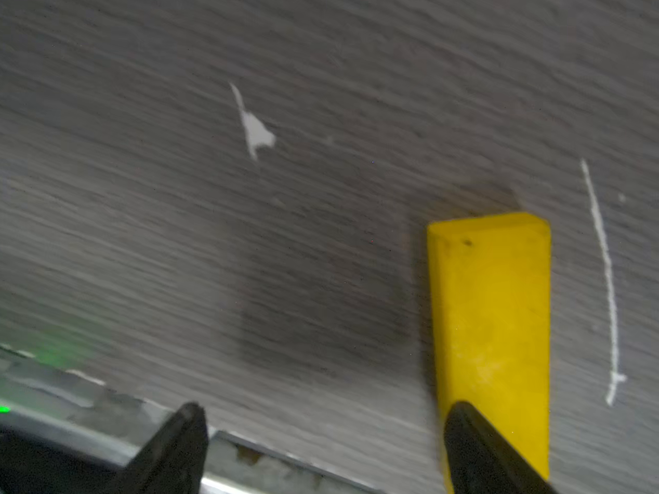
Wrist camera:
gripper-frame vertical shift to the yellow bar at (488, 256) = up: 4 centimetres
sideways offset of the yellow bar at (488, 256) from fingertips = right: 4 centimetres
